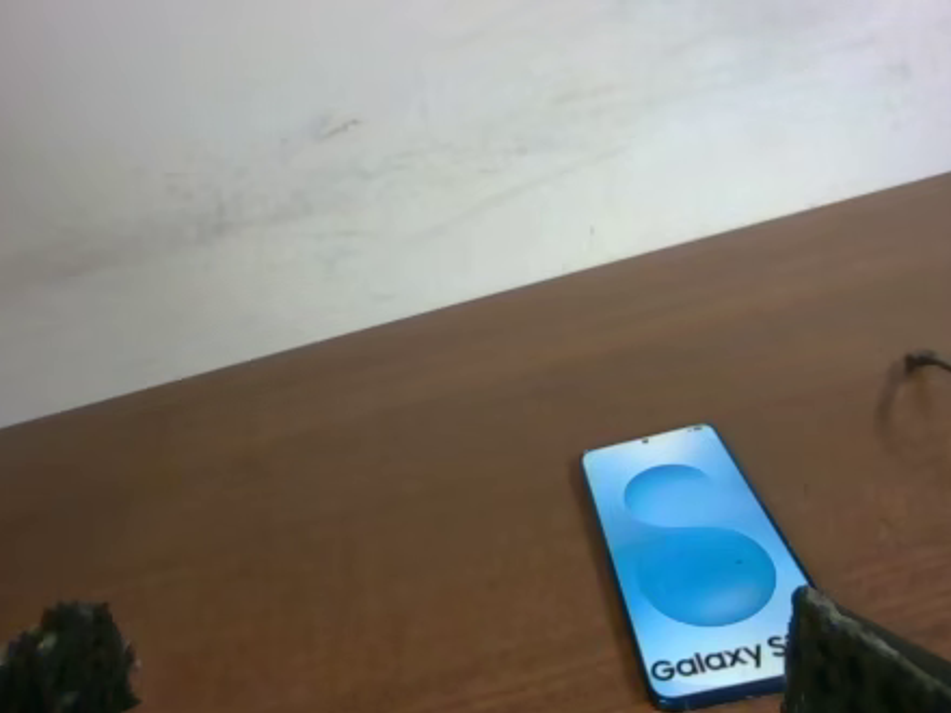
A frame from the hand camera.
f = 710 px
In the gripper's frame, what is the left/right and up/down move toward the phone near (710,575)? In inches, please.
It's 4.2 in right and 5.1 in down in the gripper's frame.
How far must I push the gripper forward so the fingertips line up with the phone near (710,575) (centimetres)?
Looks like 16.2 cm.
